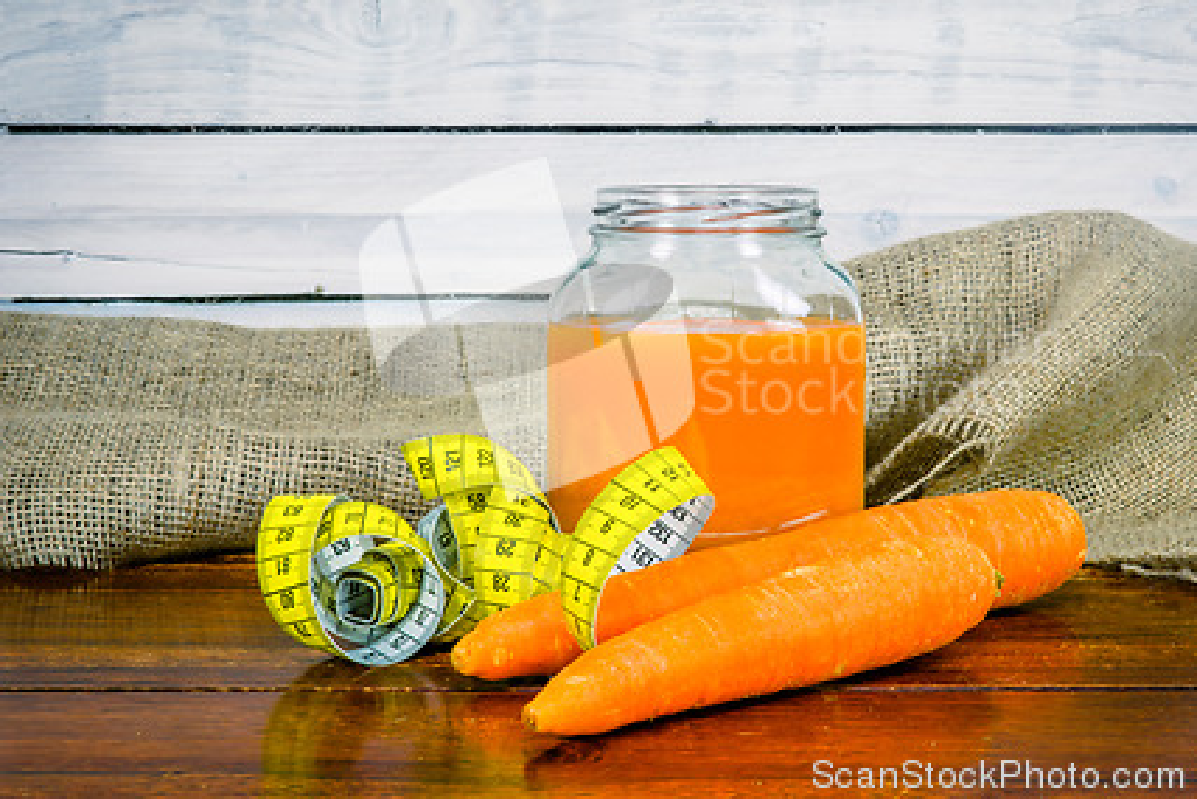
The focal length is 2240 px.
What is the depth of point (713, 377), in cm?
65.6
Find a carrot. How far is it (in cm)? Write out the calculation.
Location: (699, 576)
Edge pixels: (458, 643), (1075, 514)
Span in pixels = sqrt((1075 - 458)^2 + (643 - 514)^2) = 630 px
True span ≈ 18.3 cm
Depth = focal length * true span / span in pixels = 2240 * 18.3 / 630 = 65.1 cm
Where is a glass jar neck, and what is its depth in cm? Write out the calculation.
Location: (707, 211)
Edge pixels: (595, 208), (819, 211)
Span in pixels = sqrt((819 - 595)^2 + (211 - 208)^2) = 224 px
True span ≈ 6.7 cm
Depth = focal length * true span / span in pixels = 2240 * 6.7 / 224 = 67.0 cm
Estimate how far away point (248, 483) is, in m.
0.762
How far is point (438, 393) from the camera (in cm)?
88.2
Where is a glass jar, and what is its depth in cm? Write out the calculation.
Location: (710, 354)
Edge pixels: (620, 186), (797, 522)
Span in pixels = sqrt((797 - 620)^2 + (522 - 186)^2) = 380 px
True span ≈ 11.4 cm
Depth = focal length * true span / span in pixels = 2240 * 11.4 / 380 = 67.2 cm
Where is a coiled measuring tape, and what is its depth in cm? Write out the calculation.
Location: (466, 550)
Edge pixels: (259, 584), (713, 500)
Span in pixels = sqrt((713 - 259)^2 + (584 - 500)^2) = 462 px
True span ≈ 13.1 cm
Depth = focal length * true span / span in pixels = 2240 * 13.1 / 462 = 63.5 cm
